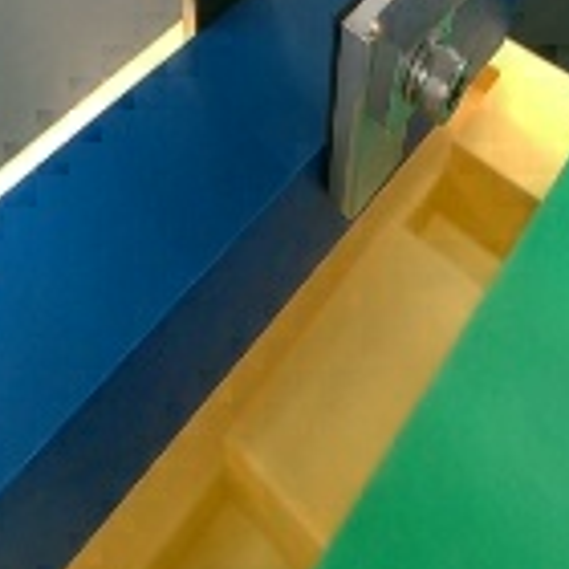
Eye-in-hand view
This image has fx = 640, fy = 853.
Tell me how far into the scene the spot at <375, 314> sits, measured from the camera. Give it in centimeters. 16.9
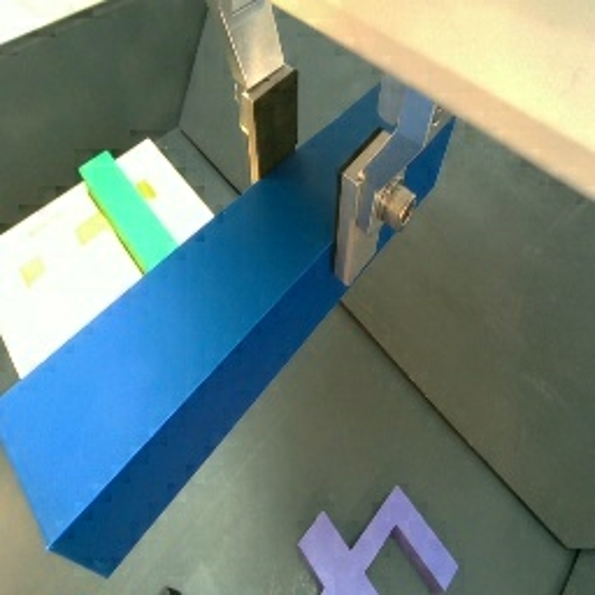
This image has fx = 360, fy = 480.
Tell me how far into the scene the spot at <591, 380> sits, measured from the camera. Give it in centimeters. 31.4
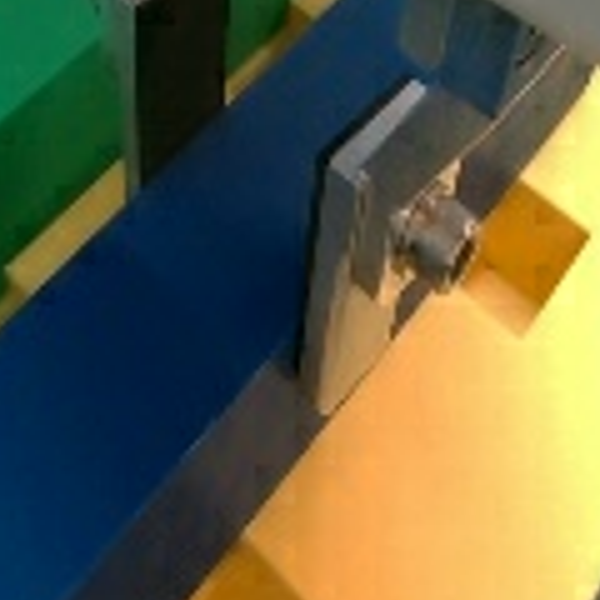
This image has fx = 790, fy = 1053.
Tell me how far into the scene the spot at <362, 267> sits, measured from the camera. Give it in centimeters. 11.4
